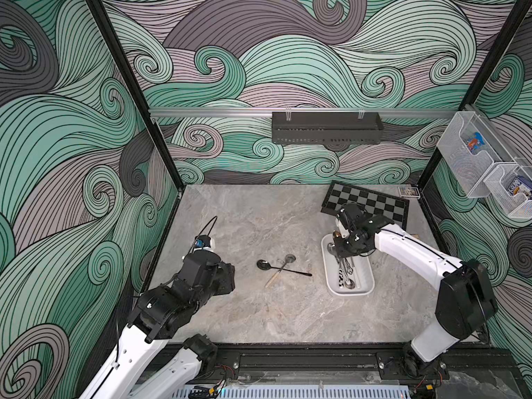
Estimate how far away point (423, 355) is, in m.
0.625
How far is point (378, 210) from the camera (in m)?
1.097
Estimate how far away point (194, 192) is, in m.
1.218
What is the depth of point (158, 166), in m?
1.092
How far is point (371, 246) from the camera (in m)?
0.625
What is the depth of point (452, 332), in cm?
48.4
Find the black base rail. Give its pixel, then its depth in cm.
(217, 365), 74.1 cm
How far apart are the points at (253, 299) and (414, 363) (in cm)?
50.9
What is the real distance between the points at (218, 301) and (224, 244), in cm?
23.7
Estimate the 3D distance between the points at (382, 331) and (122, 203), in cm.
95.5
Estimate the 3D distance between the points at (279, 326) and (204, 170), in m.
0.778
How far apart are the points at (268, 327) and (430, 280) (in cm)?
53.0
